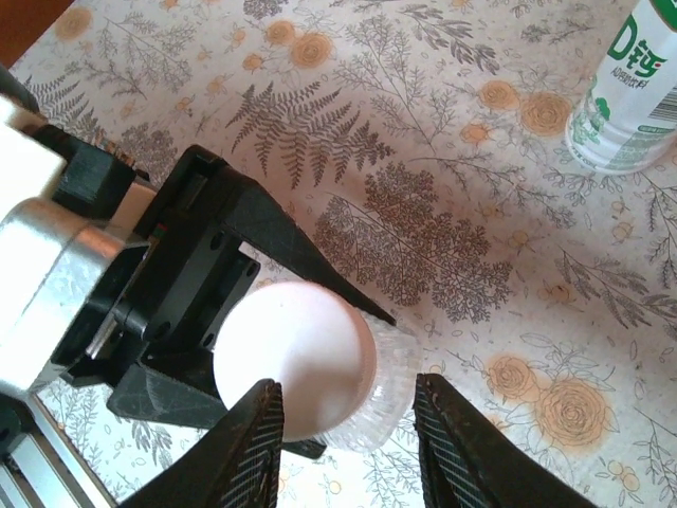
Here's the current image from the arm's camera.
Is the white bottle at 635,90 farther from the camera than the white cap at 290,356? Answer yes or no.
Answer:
Yes.
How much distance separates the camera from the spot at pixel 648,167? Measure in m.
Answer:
0.293 m.
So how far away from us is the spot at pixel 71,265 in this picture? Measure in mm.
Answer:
89 mm.
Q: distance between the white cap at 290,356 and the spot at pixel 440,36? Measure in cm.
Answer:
35.1 cm.
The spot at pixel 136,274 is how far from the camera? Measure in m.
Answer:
0.149 m.
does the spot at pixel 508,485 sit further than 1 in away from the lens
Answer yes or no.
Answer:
Yes.
